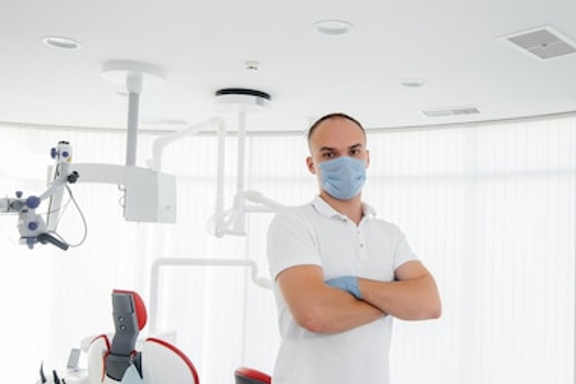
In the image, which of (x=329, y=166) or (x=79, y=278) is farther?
(x=79, y=278)

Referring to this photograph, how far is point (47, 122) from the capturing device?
532cm

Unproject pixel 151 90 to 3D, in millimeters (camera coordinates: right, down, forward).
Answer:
(-901, -674, 4085)

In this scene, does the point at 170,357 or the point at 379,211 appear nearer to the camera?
the point at 170,357

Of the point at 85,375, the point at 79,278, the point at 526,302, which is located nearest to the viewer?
the point at 85,375

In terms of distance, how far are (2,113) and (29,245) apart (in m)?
2.67

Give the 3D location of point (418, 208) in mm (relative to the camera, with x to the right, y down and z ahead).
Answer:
(1083, 139, 4850)

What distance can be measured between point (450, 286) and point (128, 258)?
2.90 metres

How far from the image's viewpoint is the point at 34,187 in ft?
18.2

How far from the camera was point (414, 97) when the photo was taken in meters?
3.91

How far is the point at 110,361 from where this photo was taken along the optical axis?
9.67ft

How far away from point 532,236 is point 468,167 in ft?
2.41

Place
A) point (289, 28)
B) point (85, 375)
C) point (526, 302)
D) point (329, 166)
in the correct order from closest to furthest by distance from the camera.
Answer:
point (329, 166) < point (289, 28) < point (85, 375) < point (526, 302)

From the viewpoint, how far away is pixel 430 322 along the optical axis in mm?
4721

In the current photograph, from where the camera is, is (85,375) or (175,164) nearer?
(85,375)

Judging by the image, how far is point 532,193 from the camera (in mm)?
4318

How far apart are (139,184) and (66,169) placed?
42 cm

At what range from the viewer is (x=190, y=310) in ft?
18.1

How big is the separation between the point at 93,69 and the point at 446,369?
3.37 m

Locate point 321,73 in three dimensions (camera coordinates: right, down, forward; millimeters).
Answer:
(199, -685, 3479)

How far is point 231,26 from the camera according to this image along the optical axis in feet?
9.27

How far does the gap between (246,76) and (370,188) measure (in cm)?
184

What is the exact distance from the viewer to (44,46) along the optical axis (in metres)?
3.26
